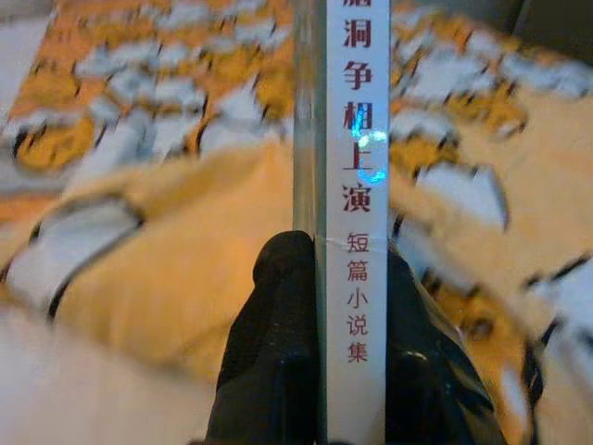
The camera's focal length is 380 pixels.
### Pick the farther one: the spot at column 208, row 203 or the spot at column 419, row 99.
The spot at column 419, row 99 is the more distant one.

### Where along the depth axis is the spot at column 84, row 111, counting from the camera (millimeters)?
The camera is 519 millimetres from the spot at column 84, row 111.

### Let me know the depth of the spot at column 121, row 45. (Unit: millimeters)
Looks like 740 millimetres.

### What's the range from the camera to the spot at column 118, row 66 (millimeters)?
Somewhere near 656 millimetres.

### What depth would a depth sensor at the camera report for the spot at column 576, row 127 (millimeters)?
I'd say 483 millimetres.

